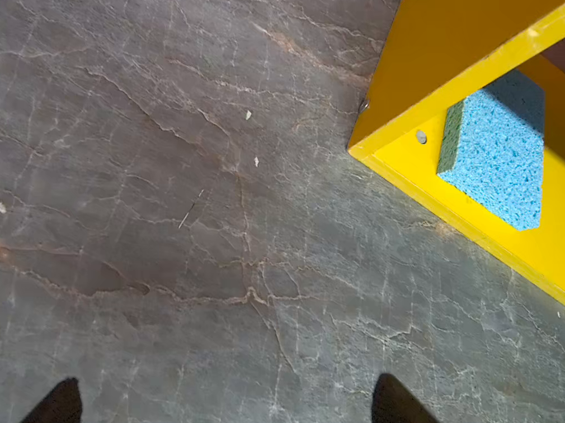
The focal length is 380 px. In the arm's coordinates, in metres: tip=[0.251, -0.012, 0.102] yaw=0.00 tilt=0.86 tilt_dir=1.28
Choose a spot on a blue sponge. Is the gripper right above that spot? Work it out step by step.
Blue sponge: at (493, 132)
Spot straight below the gripper: (158, 368)
Offset right in the picture: about 0.226 m
Offset up in the picture: about 0.137 m
Picture right, in the arm's axes = (cos(yaw), sin(yaw)) = (cos(0.00), sin(0.00)) = (1.000, 0.000)
Picture up, in the arm's axes = (-sin(yaw), cos(yaw)) = (0.000, 1.000)
Move = offset right * picture right + offset up * picture up = 0.226 * (1.000, 0.000) + 0.137 * (0.000, 1.000) = (0.226, 0.137) m
Goal = tip + move = (0.251, -0.012) + (0.226, 0.137) = (0.477, 0.125) m
Distance to move = sqrt(0.226^2 + 0.137^2) = 0.264 m
Lined up (within 0.02 m)? 0.264 >= 0.02, so no
